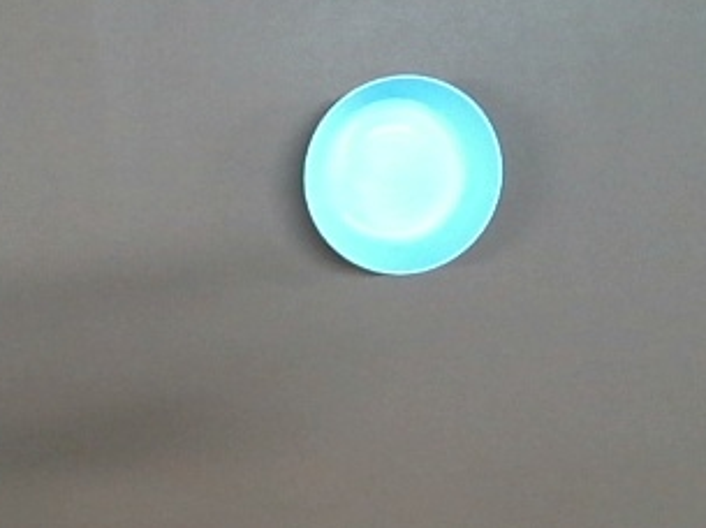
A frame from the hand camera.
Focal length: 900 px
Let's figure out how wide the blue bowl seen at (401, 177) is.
4.8 inches.
